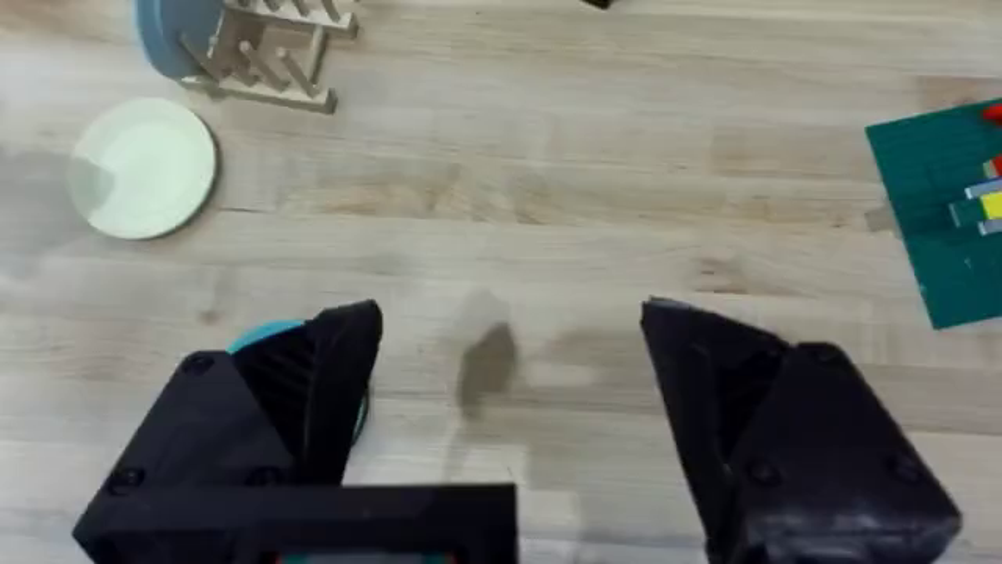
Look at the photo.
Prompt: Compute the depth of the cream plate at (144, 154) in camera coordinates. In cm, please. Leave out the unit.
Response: 45.5

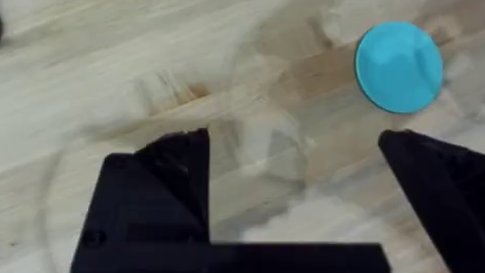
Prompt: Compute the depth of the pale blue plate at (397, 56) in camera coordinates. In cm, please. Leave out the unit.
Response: 46.9

